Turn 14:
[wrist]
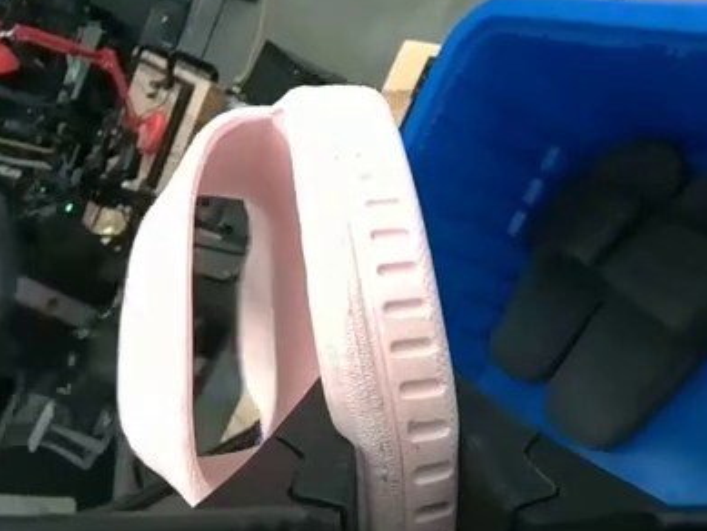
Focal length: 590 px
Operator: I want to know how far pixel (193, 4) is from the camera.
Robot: 446 centimeters
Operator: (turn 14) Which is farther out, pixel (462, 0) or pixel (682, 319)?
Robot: pixel (462, 0)
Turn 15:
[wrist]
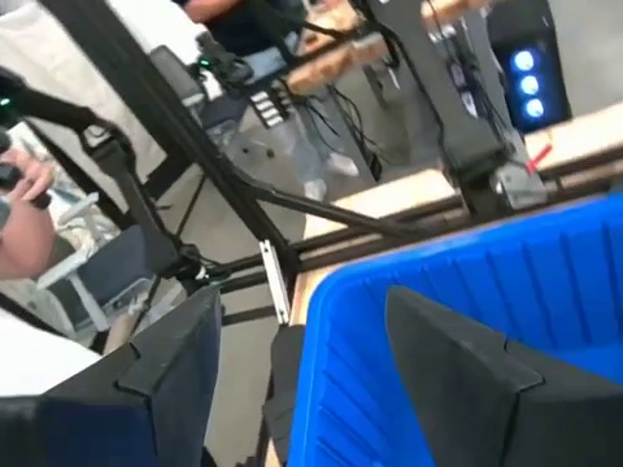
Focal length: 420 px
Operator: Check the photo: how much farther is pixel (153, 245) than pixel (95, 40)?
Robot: 34 centimeters
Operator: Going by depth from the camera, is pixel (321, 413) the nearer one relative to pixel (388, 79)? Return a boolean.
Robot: true
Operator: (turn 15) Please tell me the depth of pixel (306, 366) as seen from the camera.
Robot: 42 centimeters
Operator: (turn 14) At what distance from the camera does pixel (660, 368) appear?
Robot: 43 centimeters
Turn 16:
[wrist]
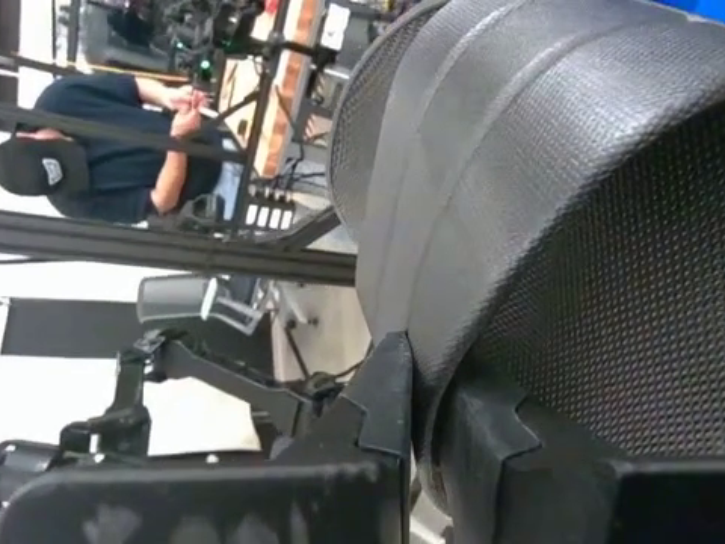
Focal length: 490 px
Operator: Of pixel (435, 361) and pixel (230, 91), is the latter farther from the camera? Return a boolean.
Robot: true
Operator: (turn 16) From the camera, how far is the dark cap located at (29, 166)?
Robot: 153 centimeters
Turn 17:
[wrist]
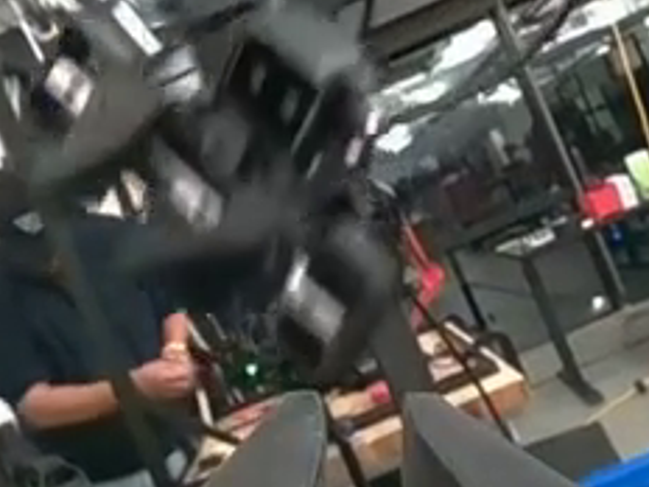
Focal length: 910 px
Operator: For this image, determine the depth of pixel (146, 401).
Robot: 194 centimeters
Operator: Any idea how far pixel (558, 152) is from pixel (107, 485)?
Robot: 355 centimeters
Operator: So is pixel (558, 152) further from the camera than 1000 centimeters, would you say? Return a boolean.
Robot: false
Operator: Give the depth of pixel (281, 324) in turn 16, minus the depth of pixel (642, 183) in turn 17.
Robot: -70 centimeters
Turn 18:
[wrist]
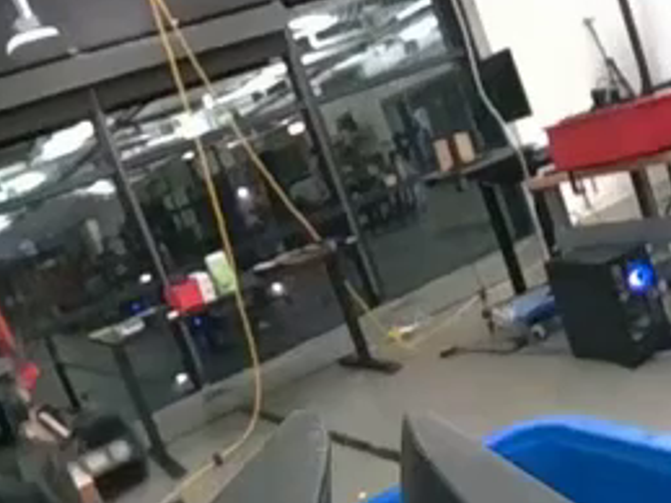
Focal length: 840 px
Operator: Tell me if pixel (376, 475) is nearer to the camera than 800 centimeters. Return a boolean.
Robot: true
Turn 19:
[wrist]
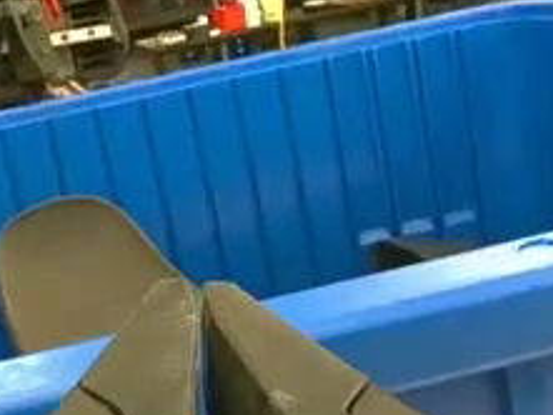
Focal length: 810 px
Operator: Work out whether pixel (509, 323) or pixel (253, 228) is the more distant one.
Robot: pixel (253, 228)
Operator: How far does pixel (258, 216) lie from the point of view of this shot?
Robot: 56 centimeters
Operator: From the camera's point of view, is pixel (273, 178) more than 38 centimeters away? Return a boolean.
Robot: true
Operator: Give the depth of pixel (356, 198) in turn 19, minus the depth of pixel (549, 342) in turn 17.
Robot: -432 centimeters
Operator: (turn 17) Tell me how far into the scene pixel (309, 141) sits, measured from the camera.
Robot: 39 centimeters
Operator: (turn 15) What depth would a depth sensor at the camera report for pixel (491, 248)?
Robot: 42 centimeters
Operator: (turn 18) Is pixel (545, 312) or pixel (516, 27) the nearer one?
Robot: pixel (545, 312)
